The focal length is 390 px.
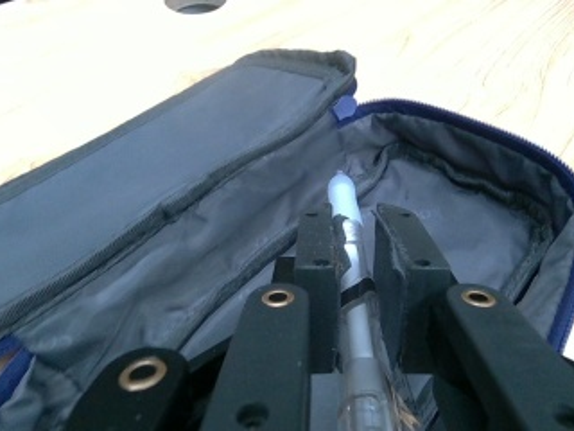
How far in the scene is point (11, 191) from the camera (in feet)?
0.625

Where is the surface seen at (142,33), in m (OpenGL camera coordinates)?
(-0.105, 0.133, -0.292)

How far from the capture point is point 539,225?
16.2 centimetres

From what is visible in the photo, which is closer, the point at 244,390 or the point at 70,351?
the point at 244,390

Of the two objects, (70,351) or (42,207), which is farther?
(42,207)

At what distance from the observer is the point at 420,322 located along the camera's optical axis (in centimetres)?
7.6

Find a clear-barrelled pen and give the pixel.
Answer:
(345, 223)

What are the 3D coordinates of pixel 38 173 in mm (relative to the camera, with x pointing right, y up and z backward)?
(-120, 20, -197)

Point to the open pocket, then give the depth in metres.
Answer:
(463, 223), 0.173 metres

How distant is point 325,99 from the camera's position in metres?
0.180

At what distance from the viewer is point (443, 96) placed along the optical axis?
25.0 cm

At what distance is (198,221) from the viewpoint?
0.157 metres

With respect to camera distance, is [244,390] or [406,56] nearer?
[244,390]

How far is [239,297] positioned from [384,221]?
86 millimetres

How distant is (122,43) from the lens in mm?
284

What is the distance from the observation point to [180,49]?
0.280m

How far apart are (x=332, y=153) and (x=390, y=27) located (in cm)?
16.6

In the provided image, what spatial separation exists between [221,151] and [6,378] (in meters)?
0.107

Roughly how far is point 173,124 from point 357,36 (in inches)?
6.56
